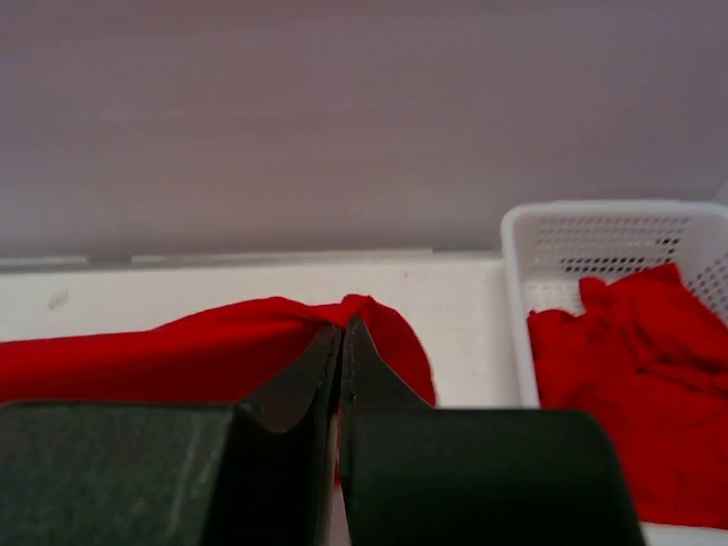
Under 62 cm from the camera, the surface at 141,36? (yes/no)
Yes.
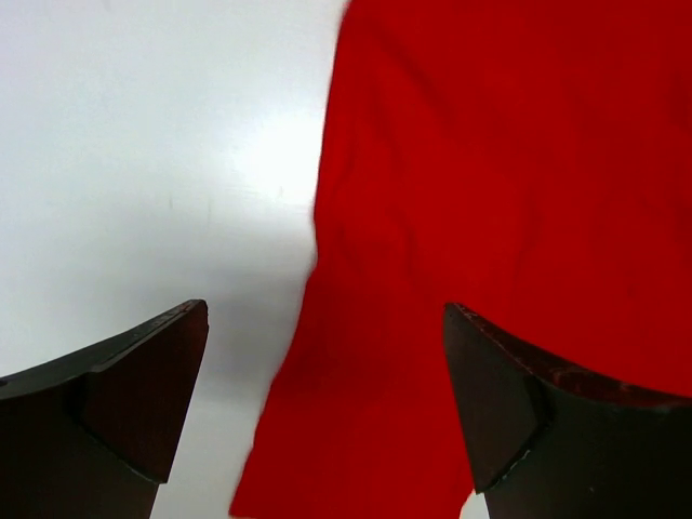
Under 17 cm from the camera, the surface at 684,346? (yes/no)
No.
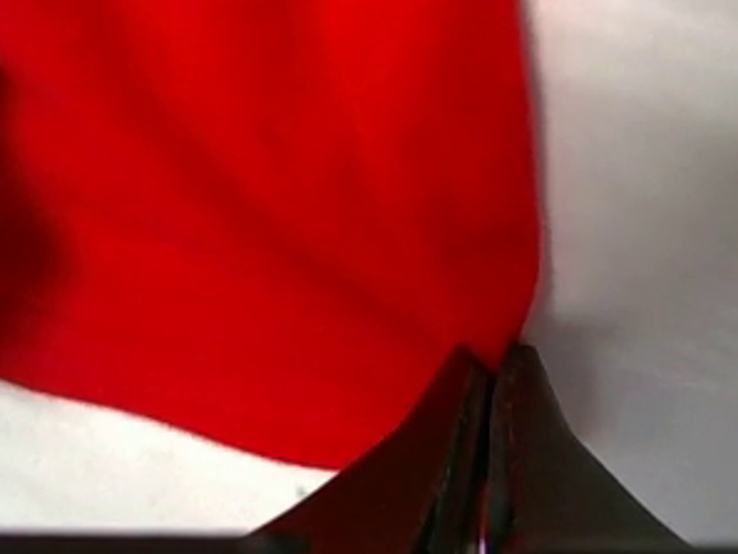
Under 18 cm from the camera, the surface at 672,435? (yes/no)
Yes.
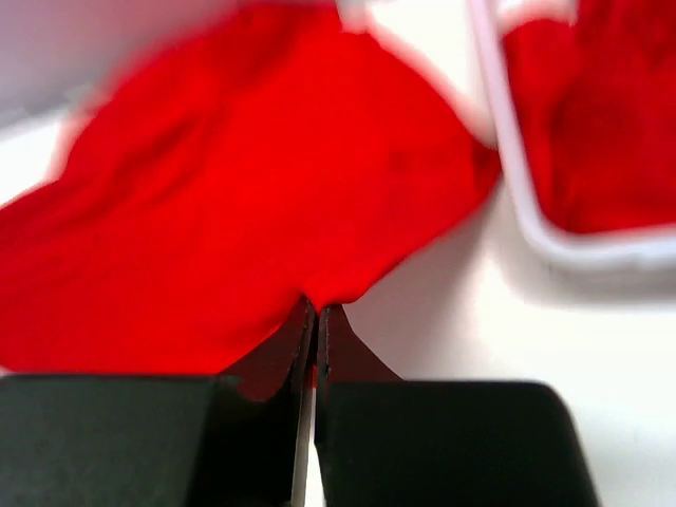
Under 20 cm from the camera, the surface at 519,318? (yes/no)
No.
